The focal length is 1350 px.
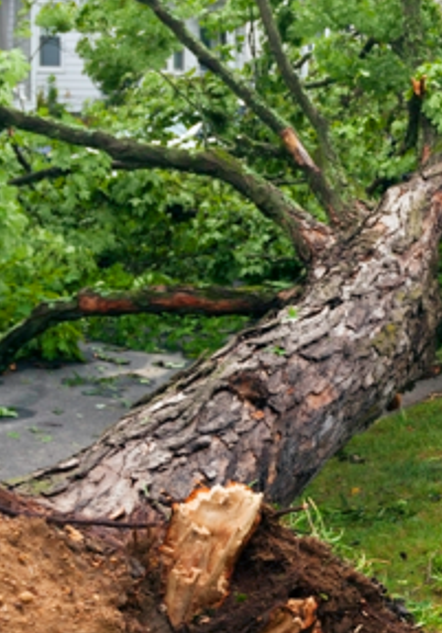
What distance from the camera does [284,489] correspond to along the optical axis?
4.48 m

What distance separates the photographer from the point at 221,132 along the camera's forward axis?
8453 mm

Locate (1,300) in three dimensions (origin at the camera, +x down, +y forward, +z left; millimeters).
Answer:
(-106, 8571, 1406)

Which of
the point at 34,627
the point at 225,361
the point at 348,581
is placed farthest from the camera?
the point at 225,361

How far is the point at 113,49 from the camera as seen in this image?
816 centimetres

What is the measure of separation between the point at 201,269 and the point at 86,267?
3.23ft

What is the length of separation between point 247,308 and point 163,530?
14.7 feet

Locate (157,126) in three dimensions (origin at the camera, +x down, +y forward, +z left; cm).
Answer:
(-126, 903, 43)

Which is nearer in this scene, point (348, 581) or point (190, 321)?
point (348, 581)

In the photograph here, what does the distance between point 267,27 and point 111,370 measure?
2.56 metres

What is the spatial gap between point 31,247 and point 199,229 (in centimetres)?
168

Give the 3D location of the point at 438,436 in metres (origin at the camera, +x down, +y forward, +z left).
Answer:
(0.64, 7.34, -1.16)

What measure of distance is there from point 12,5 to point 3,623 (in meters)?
26.6

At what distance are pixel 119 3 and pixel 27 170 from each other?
1336 millimetres

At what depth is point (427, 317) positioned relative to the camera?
6.19 m

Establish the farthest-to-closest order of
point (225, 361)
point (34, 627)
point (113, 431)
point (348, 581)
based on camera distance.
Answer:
point (225, 361)
point (113, 431)
point (348, 581)
point (34, 627)

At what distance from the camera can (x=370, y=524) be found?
19.3 feet

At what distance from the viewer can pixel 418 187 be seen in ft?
23.2

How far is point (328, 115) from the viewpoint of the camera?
9979 mm

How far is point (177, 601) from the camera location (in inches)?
123

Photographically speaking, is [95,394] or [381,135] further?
[381,135]

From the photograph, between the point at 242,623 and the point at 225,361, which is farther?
the point at 225,361

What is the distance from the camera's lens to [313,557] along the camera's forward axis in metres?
3.35
